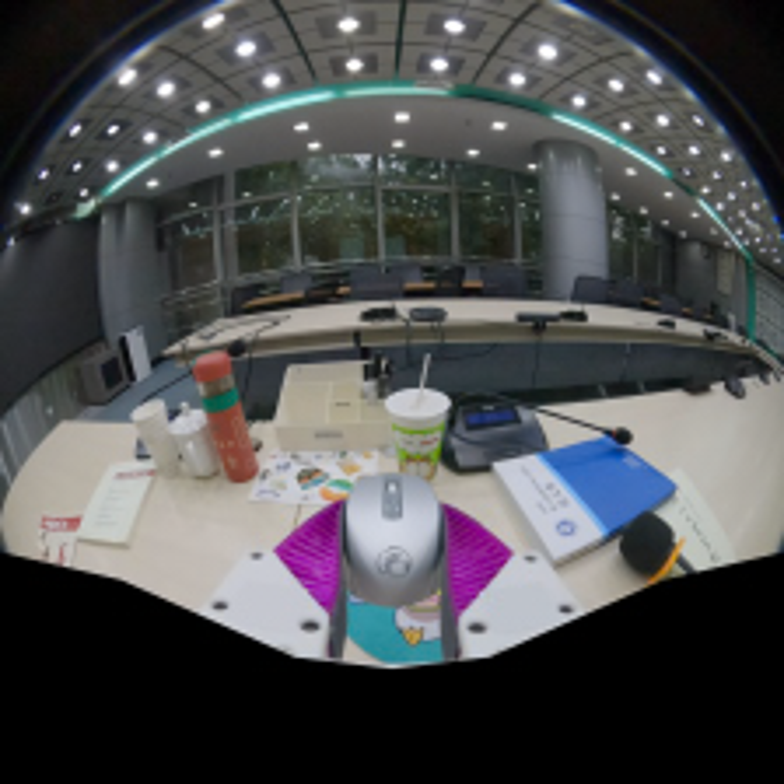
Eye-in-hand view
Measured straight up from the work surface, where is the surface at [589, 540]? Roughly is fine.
Its height is 28 mm.
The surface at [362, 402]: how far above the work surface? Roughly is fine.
Its height is 70 mm.
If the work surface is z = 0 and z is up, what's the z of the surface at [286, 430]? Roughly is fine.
Its height is 48 mm.
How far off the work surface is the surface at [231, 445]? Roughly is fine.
It's 79 mm up.
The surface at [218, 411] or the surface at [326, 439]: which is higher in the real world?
It's the surface at [218, 411].
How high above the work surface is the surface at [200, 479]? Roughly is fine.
Its height is 0 mm.
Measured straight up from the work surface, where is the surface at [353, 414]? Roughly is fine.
Its height is 56 mm.
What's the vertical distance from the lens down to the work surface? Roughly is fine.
The camera is at 335 mm.
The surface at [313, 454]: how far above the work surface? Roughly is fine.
Its height is 0 mm.
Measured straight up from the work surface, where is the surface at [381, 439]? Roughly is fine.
Its height is 22 mm.
